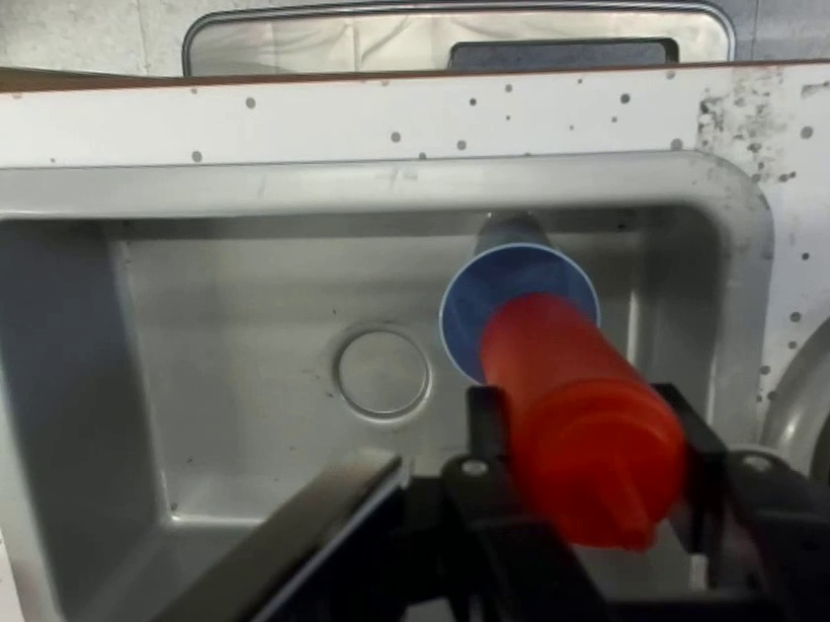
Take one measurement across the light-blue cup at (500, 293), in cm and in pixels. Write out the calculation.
True size ~ 4.5 cm
Opposite edges: (439, 325), (570, 258)
Apparent size = sqrt((570 - 439)**2 + (325 - 258)**2) = 147 px
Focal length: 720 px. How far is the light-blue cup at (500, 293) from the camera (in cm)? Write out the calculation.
Depth = focal length * true size / apparent size = 720 * 4.5 / 147 = 22.0 cm
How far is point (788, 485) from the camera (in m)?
0.121
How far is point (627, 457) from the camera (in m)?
0.135
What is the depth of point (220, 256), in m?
0.293
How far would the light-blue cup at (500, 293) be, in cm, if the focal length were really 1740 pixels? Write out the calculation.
Depth = focal length * true size / apparent size = 1740 * 4.5 / 147 = 53.3 cm
